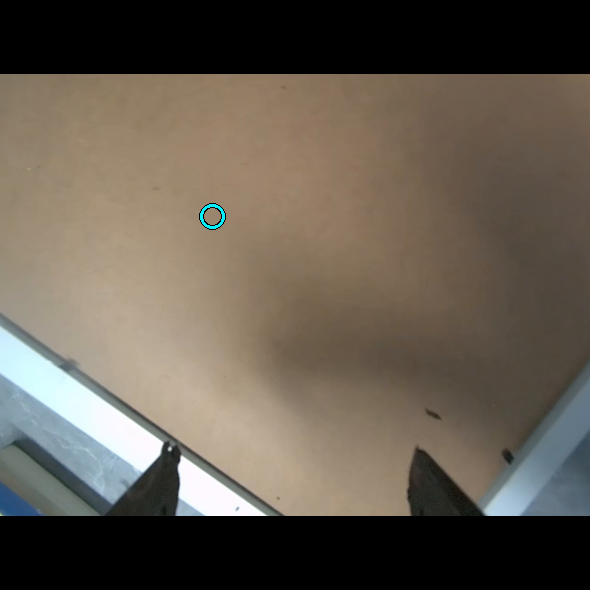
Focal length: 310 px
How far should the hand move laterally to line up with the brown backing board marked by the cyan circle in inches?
1.3 inches left, more or less.
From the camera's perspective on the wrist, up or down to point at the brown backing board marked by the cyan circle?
Up, toward the brown backing board marked by the cyan circle.
